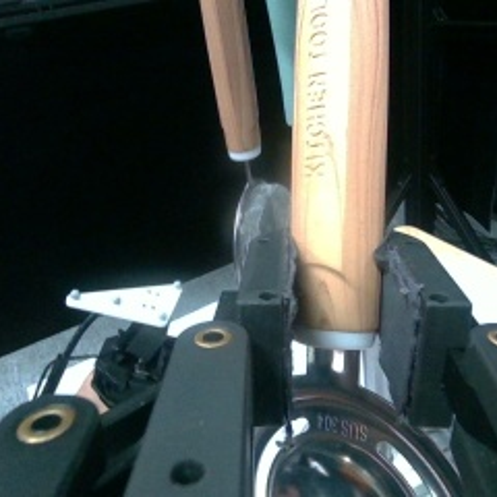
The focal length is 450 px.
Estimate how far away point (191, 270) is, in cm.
142.0
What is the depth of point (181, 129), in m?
1.195
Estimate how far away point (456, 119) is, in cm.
146.9
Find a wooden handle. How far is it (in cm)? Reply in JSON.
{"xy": [232, 117], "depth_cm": 21.1}
